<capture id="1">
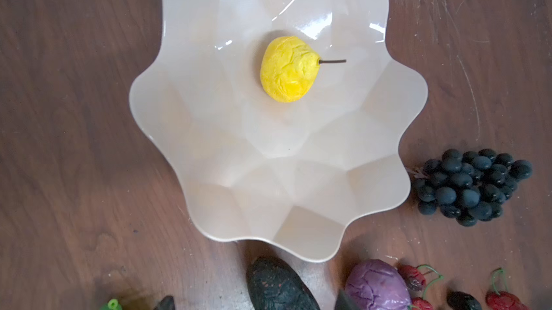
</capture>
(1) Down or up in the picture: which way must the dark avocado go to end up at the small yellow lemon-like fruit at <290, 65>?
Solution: up
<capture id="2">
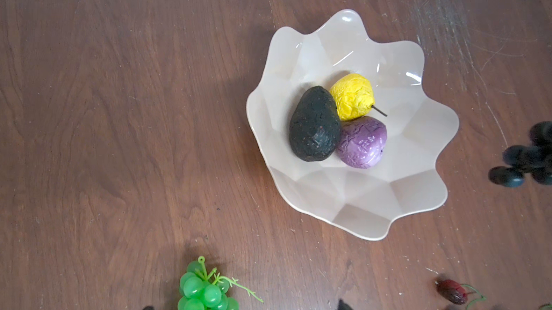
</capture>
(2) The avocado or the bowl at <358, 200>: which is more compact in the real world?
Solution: avocado
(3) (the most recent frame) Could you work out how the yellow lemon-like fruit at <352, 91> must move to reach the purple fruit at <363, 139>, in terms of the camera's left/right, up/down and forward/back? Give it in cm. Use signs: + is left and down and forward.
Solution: (-0.7, 5.7, -1.5)
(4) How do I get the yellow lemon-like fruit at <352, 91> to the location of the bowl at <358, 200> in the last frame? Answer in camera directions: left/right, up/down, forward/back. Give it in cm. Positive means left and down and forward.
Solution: (-0.9, 12.4, 0.1)
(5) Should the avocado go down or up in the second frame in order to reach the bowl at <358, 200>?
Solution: down
